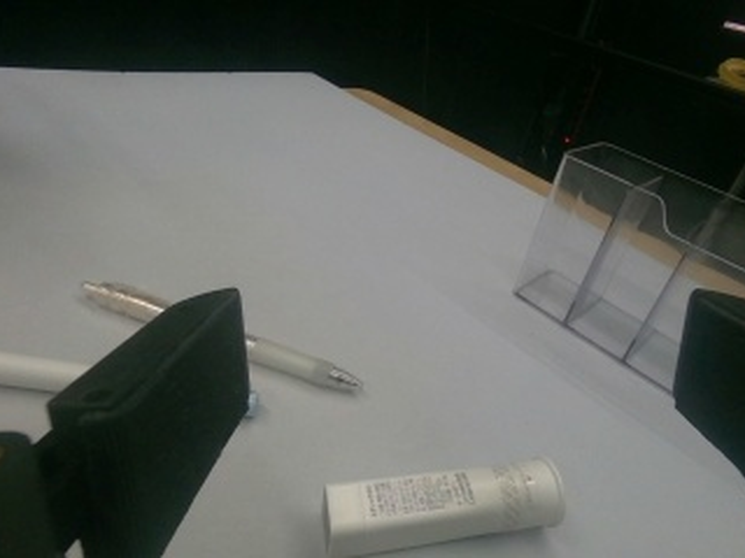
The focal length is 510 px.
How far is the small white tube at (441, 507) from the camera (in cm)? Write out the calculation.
Real size ≈ 9.0 cm
Opposite edges: (325, 522), (565, 492)
Size in pixels = sqrt((565 - 325)^2 + (522 - 492)^2) = 242 px
Depth = focal length * real size / size in pixels = 510 * 9.0 / 242 = 19.0 cm
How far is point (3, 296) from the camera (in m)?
0.243
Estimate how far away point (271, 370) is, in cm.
24.3
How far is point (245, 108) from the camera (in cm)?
53.8
